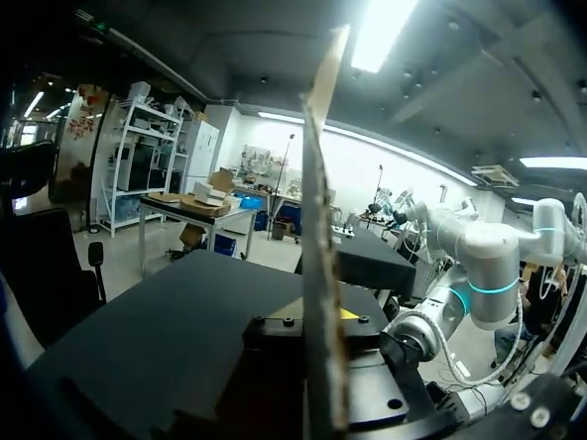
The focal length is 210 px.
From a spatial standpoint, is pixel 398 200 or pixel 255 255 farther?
pixel 255 255

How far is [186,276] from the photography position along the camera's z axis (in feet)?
1.761

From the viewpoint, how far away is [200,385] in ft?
0.735

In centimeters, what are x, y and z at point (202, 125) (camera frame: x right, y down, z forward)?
(-169.0, -173.0, 329.4)

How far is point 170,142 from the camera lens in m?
2.819

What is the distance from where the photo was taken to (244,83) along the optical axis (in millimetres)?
3999

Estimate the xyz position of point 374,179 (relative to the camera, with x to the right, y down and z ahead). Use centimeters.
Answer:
(193.2, -98.1, 470.3)

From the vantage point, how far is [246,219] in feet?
12.708

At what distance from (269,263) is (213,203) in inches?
58.96

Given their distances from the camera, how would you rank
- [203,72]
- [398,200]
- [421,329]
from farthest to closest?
[203,72]
[398,200]
[421,329]

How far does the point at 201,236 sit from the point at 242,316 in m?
1.689

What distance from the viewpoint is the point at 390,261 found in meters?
1.189

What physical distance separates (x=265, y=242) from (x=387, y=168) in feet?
11.231

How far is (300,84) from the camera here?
381.7 centimetres

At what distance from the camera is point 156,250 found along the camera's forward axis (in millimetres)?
2098

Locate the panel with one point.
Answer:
(321, 229)

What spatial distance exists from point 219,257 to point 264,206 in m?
3.739

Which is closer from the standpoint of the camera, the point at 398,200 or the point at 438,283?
the point at 438,283
